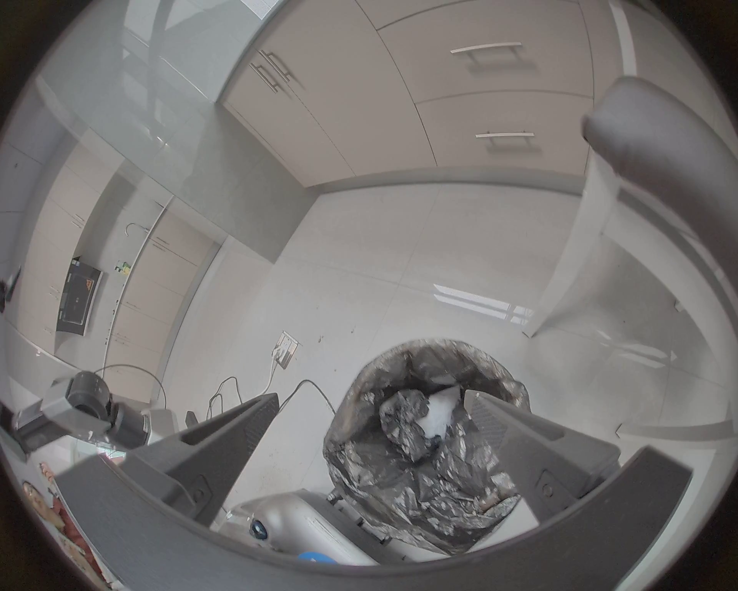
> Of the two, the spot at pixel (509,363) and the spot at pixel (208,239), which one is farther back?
the spot at pixel (208,239)
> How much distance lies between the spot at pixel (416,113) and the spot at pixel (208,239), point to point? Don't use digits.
two hundred thirty-five centimetres
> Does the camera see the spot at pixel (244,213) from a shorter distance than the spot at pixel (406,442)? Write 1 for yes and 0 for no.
0
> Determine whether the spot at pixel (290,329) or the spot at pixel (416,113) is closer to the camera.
the spot at pixel (416,113)
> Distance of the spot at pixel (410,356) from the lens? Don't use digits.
twenty-six centimetres
